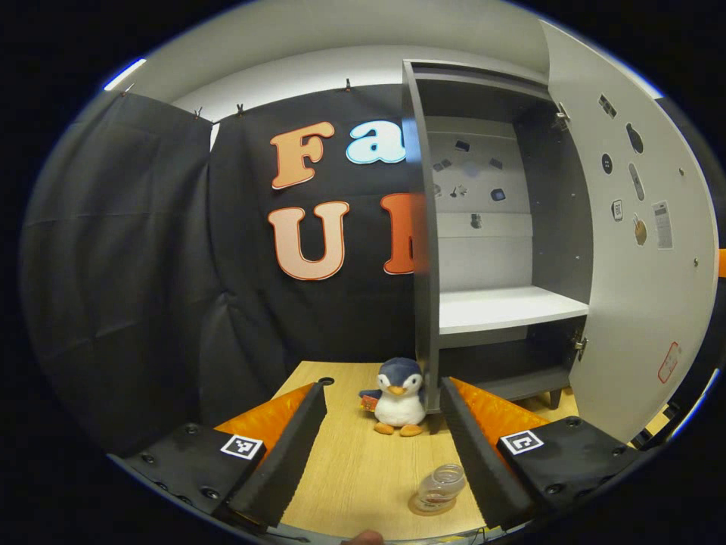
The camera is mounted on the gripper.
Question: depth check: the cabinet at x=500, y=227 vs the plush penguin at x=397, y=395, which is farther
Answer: cabinet

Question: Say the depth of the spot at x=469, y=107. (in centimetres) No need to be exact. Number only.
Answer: 50

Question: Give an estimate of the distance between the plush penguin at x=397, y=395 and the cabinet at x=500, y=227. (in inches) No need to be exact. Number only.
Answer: 23

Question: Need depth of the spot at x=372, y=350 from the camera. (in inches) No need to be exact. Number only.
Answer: 35

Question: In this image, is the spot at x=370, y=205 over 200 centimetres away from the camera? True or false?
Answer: false

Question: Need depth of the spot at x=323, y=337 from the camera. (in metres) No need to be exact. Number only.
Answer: 0.91

